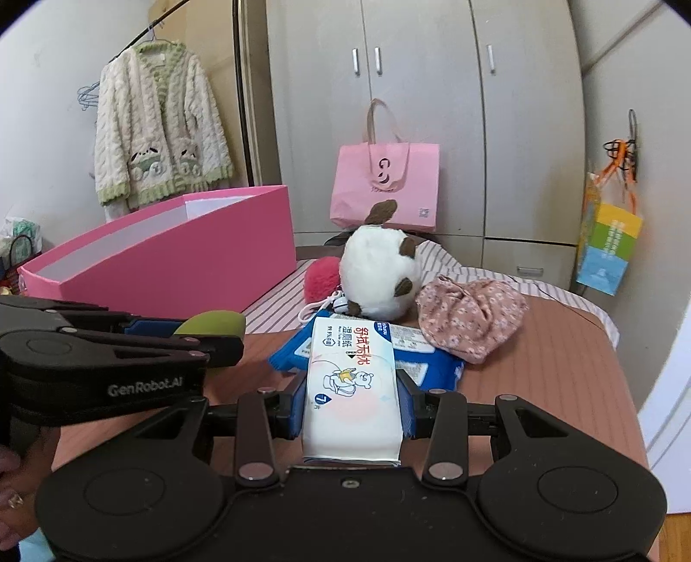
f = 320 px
Q: How far apart, point to point, are pixel [122, 238] and pixel [248, 320]?
1: 66.5 cm
2: 113.3 cm
3: 23.0 cm
4: 39.1 cm
A: 3
Q: How far does pixel [443, 104] lie from the point of view of this shot?
1: 168.4 cm
2: 80.5 cm
A: 2
Q: Depth reading at pixel [347, 251]?
1: 27.3 cm
2: 47.2 cm
A: 1
Q: Which has the larger distance to the camera, pixel [248, 320] or pixel [568, 382]?
1: pixel [568, 382]
2: pixel [248, 320]
A: 2
Q: How far from the camera would you say pixel [302, 201] is?
1: 24.0 cm
2: 109.3 cm
3: 51.2 cm
A: 2
Q: Straight-line distance, pixel [489, 295] to pixel [568, 382]?
1: 4.9 cm
2: 9.2 cm
A: 2
Q: Pixel [122, 238] or pixel [489, 295]: which one is nearer the camera?
1: pixel [122, 238]
2: pixel [489, 295]
A: 2
